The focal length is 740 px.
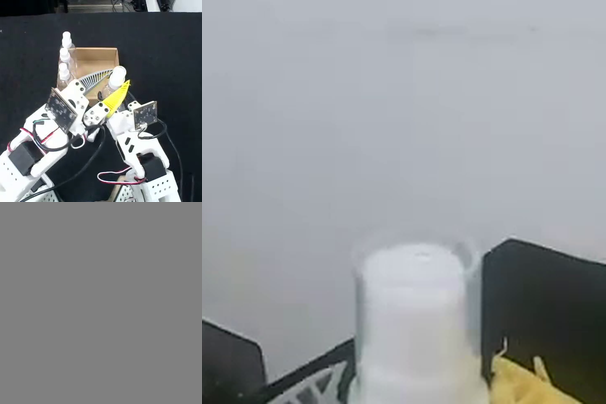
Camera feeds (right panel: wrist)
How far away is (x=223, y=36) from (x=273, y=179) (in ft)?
0.751

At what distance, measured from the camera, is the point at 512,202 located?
911mm

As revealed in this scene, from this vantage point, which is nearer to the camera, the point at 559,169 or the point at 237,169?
the point at 559,169

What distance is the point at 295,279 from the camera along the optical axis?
4.131 ft

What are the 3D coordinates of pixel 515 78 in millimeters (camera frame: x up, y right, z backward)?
(143, 130, -858)

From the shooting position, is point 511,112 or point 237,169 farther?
point 237,169

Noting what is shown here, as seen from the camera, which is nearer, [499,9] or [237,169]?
[499,9]

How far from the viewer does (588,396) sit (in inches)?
23.11

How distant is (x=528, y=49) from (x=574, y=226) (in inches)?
8.27

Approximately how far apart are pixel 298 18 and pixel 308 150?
0.627 feet

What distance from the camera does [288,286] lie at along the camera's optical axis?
127.9 cm

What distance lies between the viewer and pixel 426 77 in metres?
0.945

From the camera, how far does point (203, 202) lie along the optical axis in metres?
1.352

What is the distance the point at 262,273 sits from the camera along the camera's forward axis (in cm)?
131.3

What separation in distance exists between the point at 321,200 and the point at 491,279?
1.339ft

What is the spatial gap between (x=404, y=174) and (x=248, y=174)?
0.338 metres

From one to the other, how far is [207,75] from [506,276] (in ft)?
2.134

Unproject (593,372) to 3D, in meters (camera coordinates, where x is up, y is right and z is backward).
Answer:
(-0.147, 0.164, -0.622)

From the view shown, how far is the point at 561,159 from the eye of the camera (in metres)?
0.847

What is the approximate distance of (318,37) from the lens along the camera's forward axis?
1.046 meters

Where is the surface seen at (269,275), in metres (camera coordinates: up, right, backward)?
(-0.129, -0.236, -1.304)
